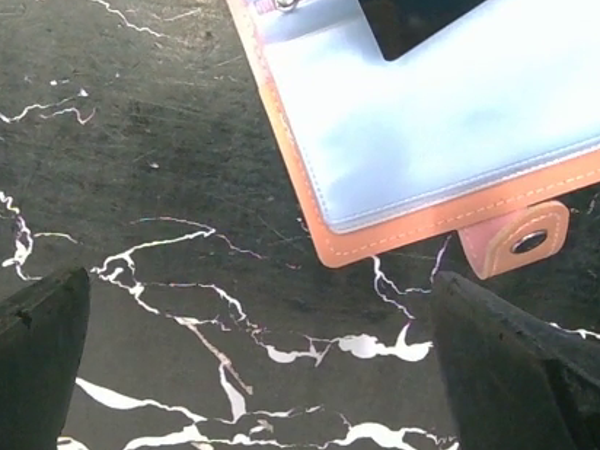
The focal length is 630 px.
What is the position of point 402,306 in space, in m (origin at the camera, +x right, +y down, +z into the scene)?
(0.032, 0.026, 0.202)

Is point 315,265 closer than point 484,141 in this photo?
No

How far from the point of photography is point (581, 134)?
0.177m

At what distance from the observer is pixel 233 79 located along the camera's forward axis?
0.180 metres

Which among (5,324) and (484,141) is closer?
(5,324)

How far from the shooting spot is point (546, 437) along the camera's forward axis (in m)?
0.092

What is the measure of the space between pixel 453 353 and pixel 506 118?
0.241 feet

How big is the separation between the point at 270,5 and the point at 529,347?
0.367 ft

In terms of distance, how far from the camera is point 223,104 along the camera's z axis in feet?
0.597

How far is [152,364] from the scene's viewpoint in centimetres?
20.8

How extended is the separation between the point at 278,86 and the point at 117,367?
0.108 m

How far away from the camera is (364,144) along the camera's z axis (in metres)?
0.177

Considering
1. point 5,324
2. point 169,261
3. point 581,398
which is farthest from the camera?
point 169,261

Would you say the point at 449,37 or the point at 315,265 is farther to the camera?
the point at 315,265

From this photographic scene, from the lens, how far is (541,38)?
6.63 inches

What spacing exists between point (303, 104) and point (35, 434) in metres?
0.106

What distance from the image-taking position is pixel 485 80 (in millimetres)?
172

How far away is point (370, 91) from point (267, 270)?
0.210ft

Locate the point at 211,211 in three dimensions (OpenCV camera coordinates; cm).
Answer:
(-2.7, -0.4, 19.2)

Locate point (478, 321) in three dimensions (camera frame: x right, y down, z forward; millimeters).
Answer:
(33, 18, 120)

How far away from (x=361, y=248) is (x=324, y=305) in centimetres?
2.5

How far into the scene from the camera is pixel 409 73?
0.171 metres

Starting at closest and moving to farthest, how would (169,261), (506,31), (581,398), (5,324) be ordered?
1. (581,398)
2. (5,324)
3. (506,31)
4. (169,261)
